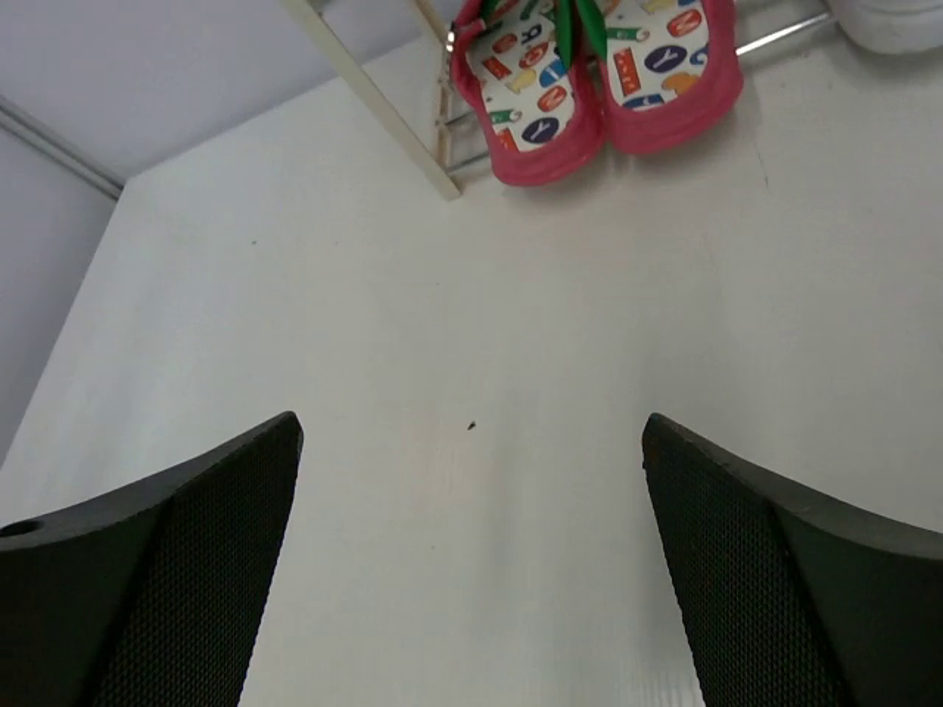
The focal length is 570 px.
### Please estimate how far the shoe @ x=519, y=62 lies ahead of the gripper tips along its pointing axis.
0.373 m

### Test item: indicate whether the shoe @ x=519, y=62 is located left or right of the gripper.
Right

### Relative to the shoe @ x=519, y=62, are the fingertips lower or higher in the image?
Lower

